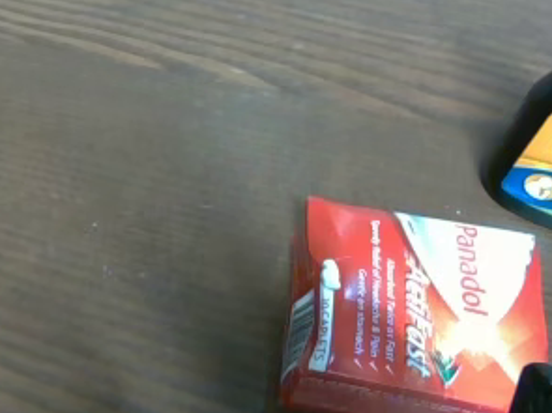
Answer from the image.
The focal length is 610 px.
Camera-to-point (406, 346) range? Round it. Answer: About 0.20 metres
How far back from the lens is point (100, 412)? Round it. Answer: About 0.20 metres
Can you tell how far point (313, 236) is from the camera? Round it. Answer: About 0.22 metres
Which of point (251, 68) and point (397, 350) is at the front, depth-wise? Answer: Point (397, 350)
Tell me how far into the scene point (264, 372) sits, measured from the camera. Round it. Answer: About 0.22 metres
